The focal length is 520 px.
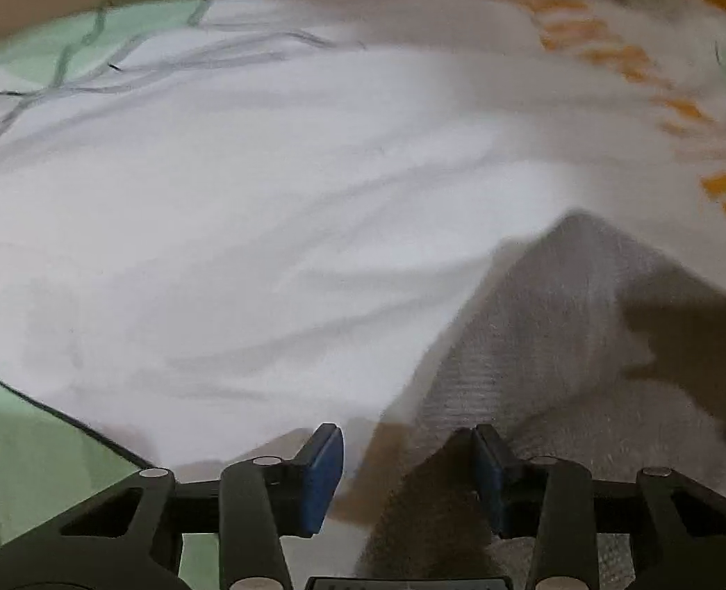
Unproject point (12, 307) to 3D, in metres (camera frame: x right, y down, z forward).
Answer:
(-0.143, 0.003, 0.174)

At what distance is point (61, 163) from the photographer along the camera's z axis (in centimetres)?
21.6

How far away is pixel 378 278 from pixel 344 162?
65 millimetres

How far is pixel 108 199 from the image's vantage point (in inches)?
8.08

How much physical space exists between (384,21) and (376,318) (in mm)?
244

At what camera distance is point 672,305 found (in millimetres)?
167

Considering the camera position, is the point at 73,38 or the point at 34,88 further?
the point at 73,38

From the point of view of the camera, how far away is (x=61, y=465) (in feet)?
0.455

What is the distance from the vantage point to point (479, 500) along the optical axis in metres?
0.118

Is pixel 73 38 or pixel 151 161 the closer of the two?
pixel 151 161

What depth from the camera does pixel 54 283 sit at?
0.594 feet

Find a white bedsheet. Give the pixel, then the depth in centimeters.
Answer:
[275, 217], 20.4 centimeters

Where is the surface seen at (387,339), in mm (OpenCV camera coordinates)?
(8, 15, 171)

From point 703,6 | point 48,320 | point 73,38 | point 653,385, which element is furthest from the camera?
point 703,6

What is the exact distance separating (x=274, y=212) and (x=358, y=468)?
11.1 cm

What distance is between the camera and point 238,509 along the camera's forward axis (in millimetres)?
81

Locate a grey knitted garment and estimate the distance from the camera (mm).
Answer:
(588, 342), 156 mm

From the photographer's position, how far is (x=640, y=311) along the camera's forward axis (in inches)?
6.43

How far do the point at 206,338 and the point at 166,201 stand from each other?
0.071 meters
